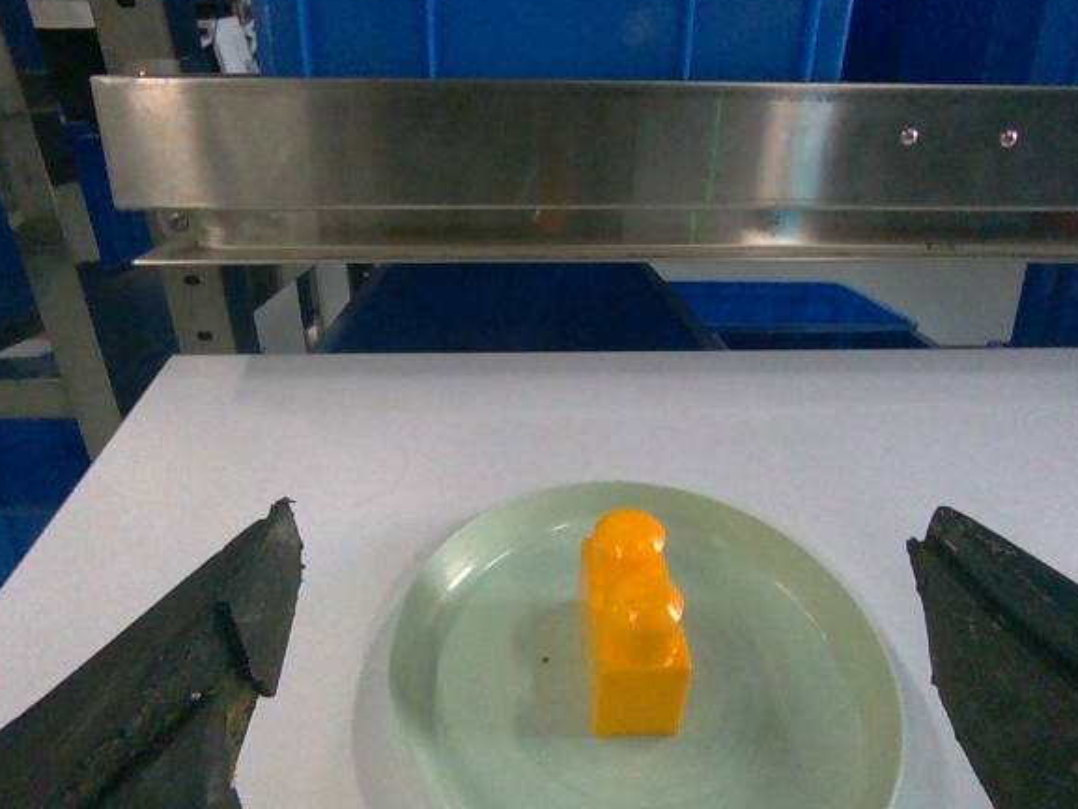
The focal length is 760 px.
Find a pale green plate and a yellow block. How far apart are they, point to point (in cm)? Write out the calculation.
Pale green plate: pixel (821, 699), depth: about 27.6 cm
Yellow block: pixel (634, 630), depth: about 24.6 cm
Offset in the image plane: about 8.0 cm
Depth offset = 27.6 - 24.6 = 3.0 cm
Straight-line distance = sqrt(offset in the image plane^2 + depth offset^2) = sqrt(8.0^2 + 3.0^2) = 8.5 cm
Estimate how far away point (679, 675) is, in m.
0.250
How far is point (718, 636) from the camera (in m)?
0.300
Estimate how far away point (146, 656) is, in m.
0.072
